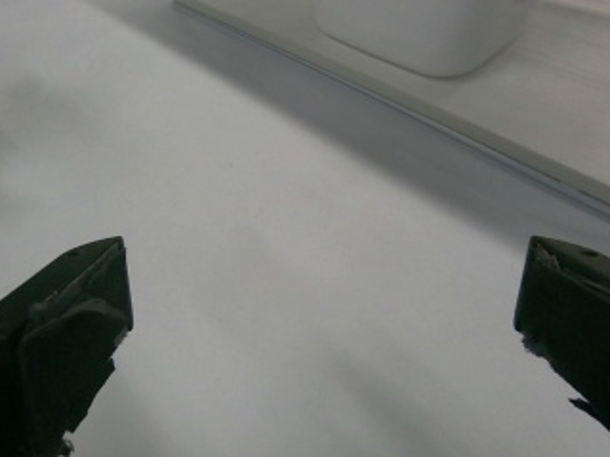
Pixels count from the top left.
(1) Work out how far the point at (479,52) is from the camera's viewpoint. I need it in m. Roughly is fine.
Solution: Approximately 0.23 metres.
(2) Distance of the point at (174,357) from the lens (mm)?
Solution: It's 174 millimetres away.
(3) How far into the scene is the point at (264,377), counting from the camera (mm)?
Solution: Depth: 167 millimetres.
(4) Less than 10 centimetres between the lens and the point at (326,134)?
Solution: no
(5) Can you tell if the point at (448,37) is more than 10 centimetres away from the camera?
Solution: yes
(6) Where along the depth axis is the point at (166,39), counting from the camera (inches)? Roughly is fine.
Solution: Depth: 13 inches.
